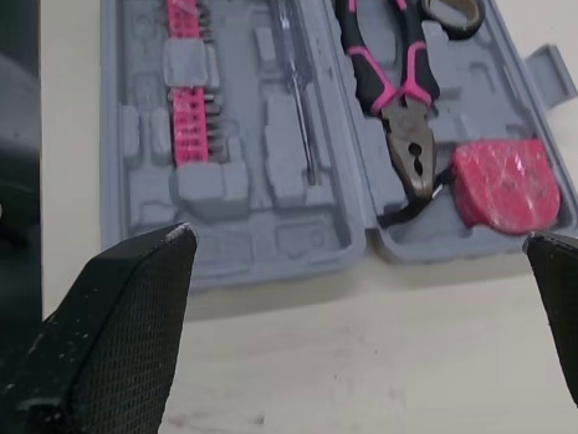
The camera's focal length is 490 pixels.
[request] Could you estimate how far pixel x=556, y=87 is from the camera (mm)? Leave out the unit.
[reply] 277
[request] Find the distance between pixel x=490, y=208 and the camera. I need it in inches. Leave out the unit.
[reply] 9.7
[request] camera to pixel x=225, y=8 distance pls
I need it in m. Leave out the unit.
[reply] 0.298
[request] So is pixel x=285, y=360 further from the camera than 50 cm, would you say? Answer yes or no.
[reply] no
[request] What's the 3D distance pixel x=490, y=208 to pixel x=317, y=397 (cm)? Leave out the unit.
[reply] 12.9
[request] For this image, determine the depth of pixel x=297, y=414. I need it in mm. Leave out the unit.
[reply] 220
